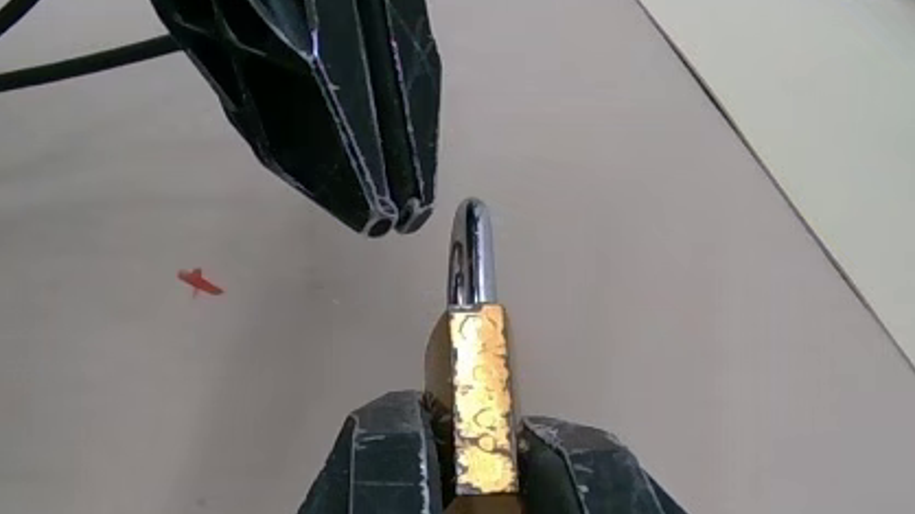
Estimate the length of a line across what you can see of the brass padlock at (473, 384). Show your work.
True span ≈ 1.1 cm
Opposite edges: (428, 390), (512, 379)
Apparent span = √((512 - 428)² + (390 - 379)²) = 85 px
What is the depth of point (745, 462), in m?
0.242
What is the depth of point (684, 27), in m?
0.355
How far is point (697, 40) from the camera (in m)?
0.352
